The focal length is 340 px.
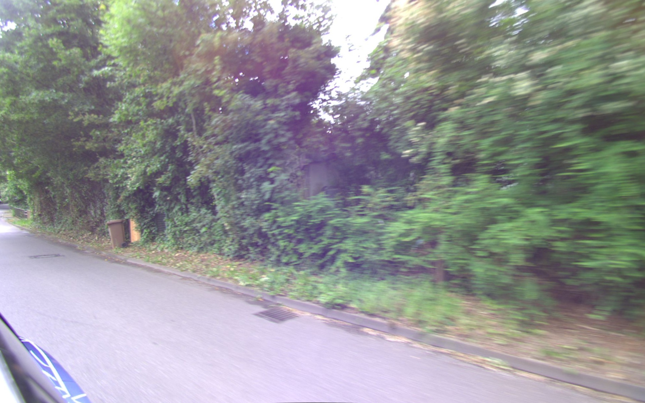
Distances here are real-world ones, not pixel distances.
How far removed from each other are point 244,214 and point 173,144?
2.45 m

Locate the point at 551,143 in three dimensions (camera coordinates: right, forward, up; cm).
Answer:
(227, 326, 53)

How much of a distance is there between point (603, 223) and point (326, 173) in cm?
638

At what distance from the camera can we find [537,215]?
3.26m

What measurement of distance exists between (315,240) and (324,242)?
0.15m

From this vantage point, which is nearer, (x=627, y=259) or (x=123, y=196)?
(x=627, y=259)

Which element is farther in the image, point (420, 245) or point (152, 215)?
point (152, 215)

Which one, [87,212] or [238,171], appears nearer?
[238,171]

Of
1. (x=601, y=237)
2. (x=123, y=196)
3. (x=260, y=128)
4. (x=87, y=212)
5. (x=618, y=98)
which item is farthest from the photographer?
(x=87, y=212)

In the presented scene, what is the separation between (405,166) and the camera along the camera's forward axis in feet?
21.1

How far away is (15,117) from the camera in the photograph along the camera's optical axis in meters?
9.32

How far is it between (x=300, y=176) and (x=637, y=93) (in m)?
4.24

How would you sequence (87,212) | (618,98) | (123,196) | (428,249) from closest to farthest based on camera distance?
1. (618,98)
2. (428,249)
3. (123,196)
4. (87,212)

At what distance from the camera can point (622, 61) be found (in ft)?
8.31

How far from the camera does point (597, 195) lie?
3.07 m

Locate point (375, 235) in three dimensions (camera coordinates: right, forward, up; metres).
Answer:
(0.86, 4.98, -0.51)

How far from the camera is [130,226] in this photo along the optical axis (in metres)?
11.8

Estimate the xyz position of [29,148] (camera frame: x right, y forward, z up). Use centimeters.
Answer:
(-1256, 1463, 219)

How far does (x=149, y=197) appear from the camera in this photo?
33.8 ft

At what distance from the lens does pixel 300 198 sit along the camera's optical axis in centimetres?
581

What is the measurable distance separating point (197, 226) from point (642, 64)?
733 cm

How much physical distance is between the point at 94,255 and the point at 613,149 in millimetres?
12062

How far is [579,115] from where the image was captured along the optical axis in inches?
123
